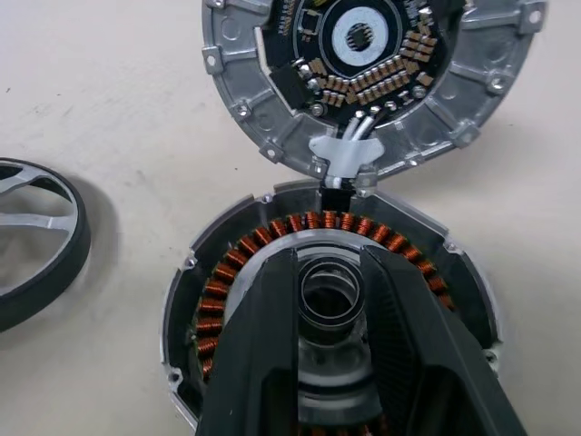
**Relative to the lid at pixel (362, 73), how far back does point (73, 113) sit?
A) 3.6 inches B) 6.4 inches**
A

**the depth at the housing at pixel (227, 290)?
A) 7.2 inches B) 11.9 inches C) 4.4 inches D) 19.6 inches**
C

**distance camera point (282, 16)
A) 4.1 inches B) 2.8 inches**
A

